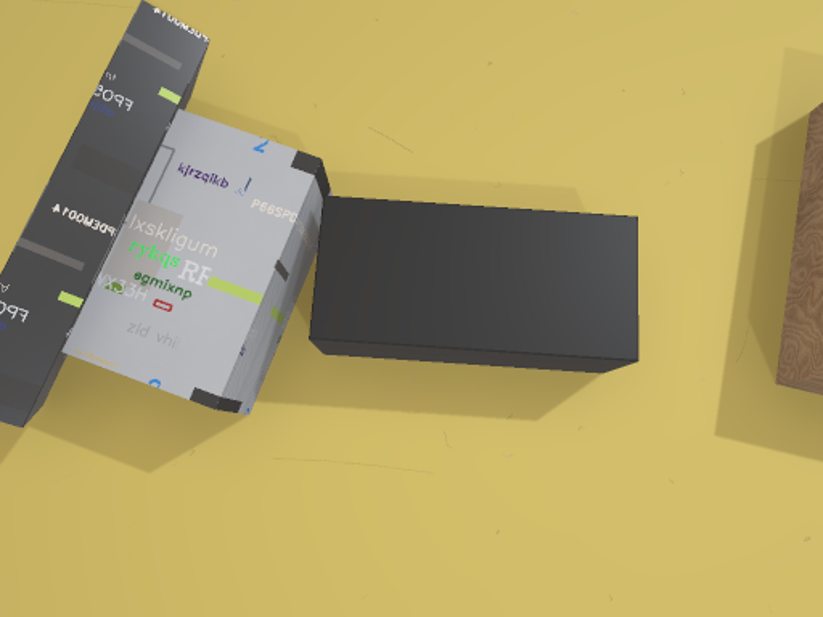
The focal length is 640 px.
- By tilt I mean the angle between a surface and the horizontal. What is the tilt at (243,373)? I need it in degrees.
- 90 deg
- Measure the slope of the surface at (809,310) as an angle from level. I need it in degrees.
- 90 deg
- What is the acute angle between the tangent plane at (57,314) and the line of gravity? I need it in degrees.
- 64 deg
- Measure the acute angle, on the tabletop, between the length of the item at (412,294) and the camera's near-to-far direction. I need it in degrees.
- 89 deg
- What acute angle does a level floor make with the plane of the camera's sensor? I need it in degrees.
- 12 deg
